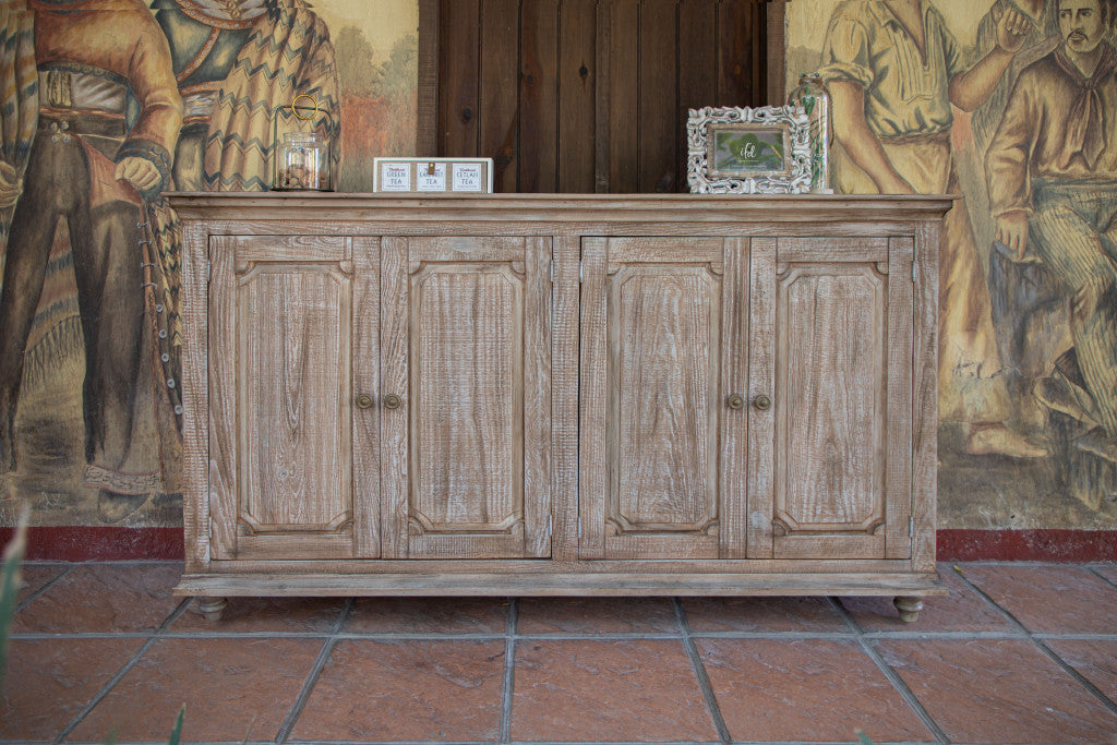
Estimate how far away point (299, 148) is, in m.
2.836
